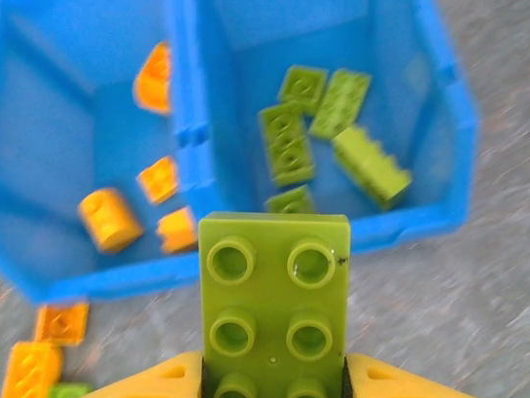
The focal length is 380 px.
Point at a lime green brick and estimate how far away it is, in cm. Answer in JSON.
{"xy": [287, 143], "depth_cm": 31.2}
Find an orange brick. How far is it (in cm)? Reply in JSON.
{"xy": [59, 325], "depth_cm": 30.5}
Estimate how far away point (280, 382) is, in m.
0.086
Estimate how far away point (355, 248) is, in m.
0.265
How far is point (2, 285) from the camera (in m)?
0.345
